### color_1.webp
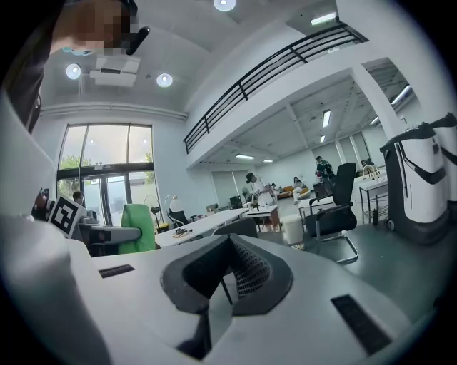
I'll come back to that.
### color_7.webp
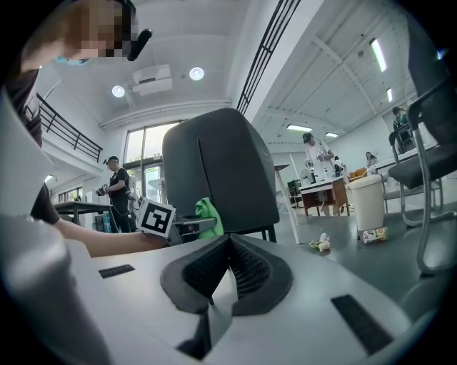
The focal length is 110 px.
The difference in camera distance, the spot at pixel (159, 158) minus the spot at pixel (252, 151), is 3.45 meters.
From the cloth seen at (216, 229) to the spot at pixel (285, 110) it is 3.59 meters.
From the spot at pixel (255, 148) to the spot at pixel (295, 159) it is 5.51 meters.
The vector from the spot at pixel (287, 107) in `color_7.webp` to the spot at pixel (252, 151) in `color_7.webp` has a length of 3.32 meters.
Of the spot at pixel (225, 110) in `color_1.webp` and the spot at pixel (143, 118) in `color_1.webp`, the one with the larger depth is the spot at pixel (143, 118) in `color_1.webp`.
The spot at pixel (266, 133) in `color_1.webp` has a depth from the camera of 3.40 meters.
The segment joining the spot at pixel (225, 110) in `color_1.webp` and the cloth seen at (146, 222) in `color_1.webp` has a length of 3.24 meters.
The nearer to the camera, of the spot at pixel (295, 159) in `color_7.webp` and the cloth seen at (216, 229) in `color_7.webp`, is the cloth seen at (216, 229) in `color_7.webp`.
